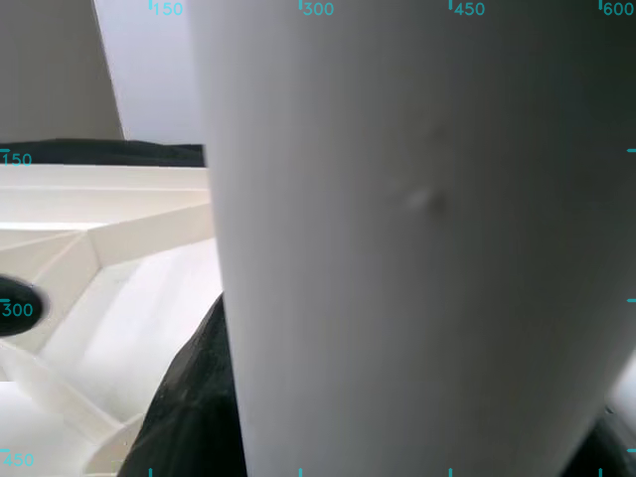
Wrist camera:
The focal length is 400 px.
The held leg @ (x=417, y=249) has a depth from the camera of 50 millimetres.
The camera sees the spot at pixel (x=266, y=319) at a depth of 62 millimetres.
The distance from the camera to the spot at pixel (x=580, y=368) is 62 millimetres.
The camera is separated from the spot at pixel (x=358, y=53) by 45 millimetres.
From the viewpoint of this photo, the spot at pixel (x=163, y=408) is 63 millimetres away.
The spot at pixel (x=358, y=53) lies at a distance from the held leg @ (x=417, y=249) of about 24 millimetres.
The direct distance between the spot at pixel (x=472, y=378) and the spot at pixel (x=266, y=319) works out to 31 millimetres.
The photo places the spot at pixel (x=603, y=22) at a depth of 43 millimetres.
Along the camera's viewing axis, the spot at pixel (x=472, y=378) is 56 millimetres out.
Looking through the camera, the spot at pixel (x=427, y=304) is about 52 millimetres away.
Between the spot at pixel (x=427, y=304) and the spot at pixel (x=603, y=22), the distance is 37 millimetres.
